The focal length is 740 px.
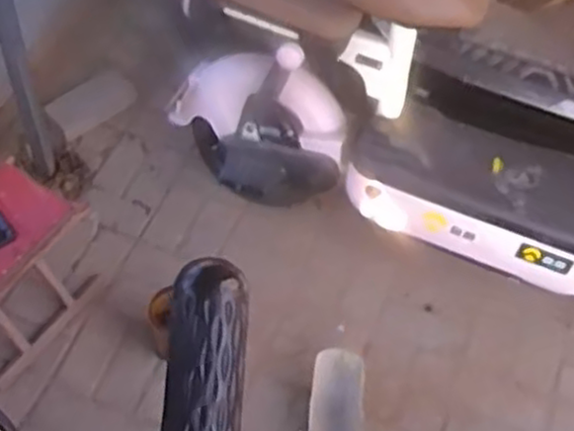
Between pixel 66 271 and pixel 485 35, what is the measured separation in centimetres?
106.9

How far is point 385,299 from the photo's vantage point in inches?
65.48

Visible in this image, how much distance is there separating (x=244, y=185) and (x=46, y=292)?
0.490m

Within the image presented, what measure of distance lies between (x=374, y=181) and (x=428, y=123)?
0.564ft

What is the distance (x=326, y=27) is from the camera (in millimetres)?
1418

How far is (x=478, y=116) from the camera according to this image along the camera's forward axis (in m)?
1.743

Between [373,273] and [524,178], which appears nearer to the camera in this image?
[524,178]

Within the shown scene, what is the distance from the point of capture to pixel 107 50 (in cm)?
215.0

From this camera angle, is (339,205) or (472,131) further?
(339,205)

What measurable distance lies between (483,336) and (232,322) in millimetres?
1407

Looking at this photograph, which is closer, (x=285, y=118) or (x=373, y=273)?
(x=285, y=118)

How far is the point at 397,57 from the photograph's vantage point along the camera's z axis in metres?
1.430

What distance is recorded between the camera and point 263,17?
1.434m

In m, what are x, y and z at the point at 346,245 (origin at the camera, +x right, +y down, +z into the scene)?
(0.135, 0.069, 1.723)

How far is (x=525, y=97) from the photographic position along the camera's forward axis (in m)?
1.672

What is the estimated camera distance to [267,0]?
143.1cm

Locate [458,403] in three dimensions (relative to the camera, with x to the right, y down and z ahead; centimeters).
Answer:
(34.9, 38.4, 154.9)

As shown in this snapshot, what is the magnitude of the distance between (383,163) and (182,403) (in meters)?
1.238

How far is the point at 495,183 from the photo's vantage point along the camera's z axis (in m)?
1.464

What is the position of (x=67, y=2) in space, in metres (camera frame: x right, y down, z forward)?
(-0.658, -0.640, 2.174)

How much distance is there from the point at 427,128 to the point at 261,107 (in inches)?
13.48
